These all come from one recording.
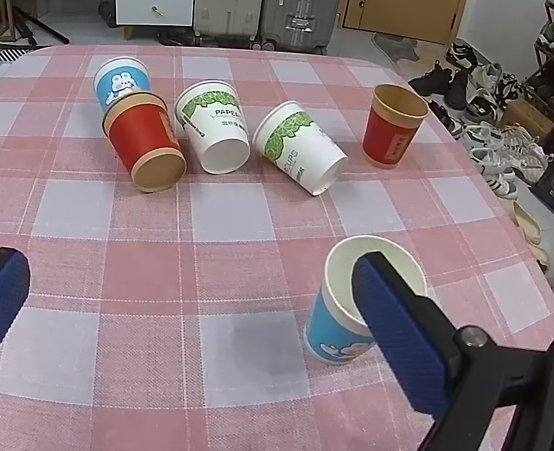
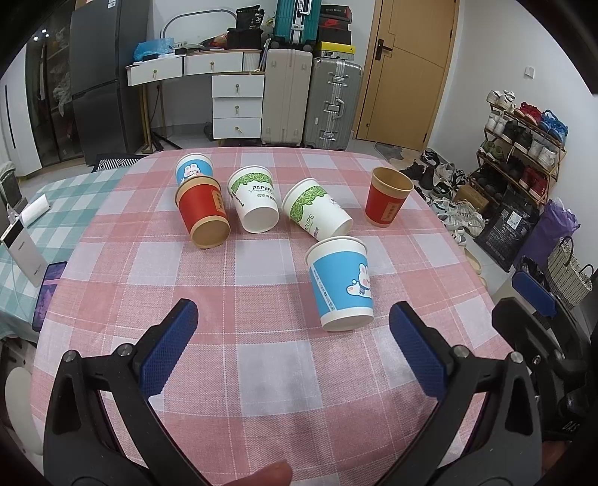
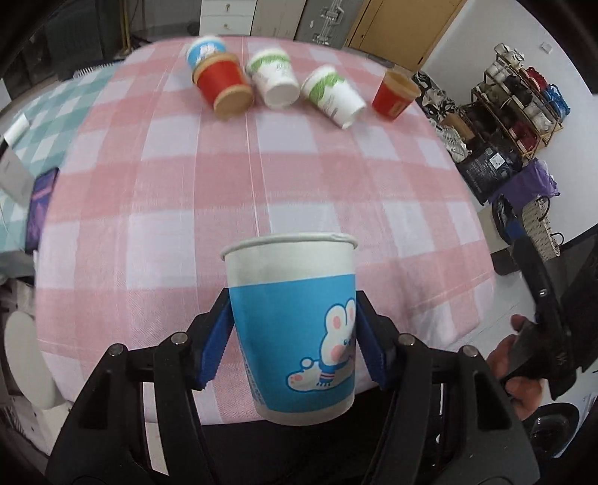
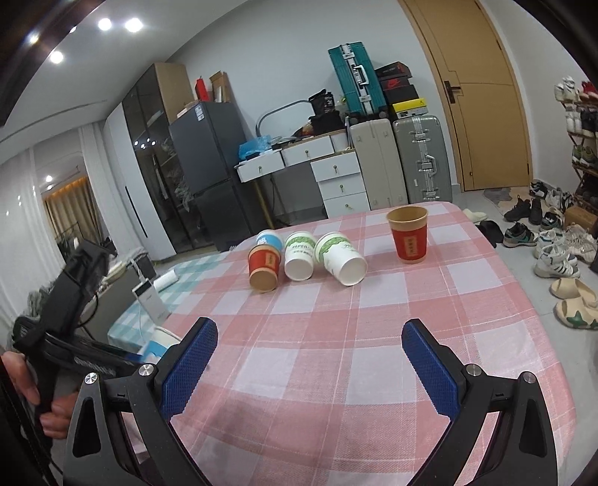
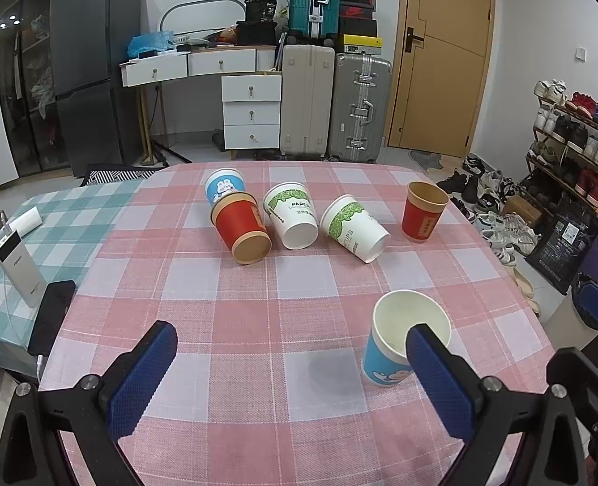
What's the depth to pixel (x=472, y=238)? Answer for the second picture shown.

approximately 119.9cm

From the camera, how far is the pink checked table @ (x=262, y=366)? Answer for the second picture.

approximately 19.9cm

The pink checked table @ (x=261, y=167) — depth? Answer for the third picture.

approximately 26.2cm

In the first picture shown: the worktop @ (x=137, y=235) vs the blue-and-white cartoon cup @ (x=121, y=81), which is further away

the blue-and-white cartoon cup

